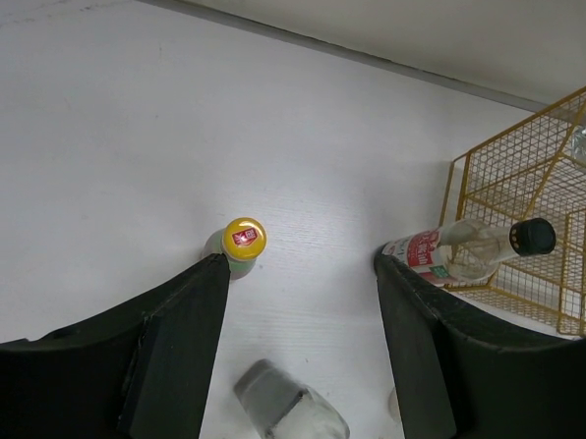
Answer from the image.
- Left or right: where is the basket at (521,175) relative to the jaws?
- right
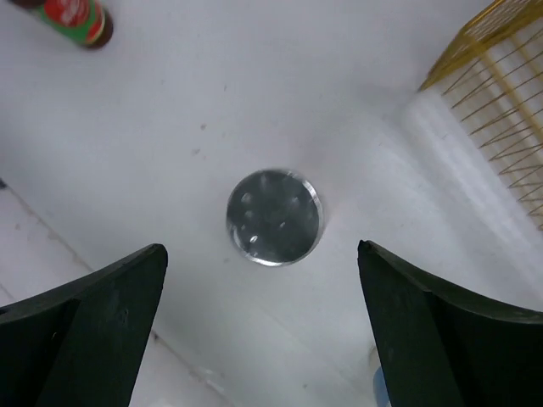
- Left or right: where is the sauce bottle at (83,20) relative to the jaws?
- left
